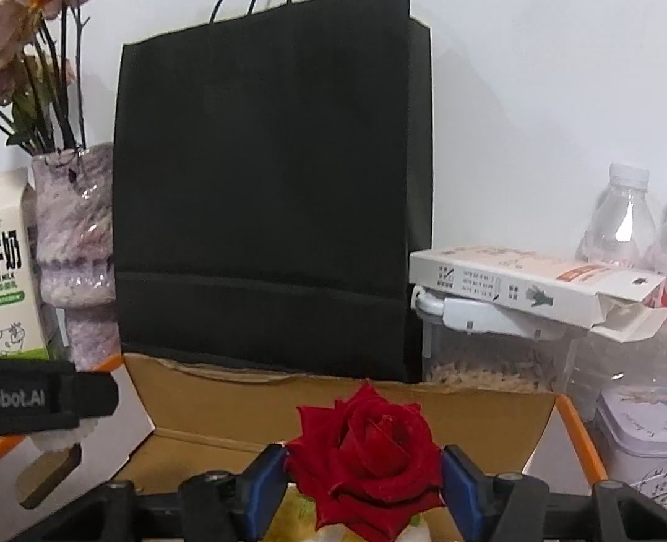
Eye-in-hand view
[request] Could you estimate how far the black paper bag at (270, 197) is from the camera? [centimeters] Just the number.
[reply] 30.2
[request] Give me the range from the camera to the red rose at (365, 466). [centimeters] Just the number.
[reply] 11.8
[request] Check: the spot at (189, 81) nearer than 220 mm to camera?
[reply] no
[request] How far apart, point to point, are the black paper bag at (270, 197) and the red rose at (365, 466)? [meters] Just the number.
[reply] 0.217
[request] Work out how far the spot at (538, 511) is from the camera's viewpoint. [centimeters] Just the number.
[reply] 7.1
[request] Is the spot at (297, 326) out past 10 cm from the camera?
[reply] yes
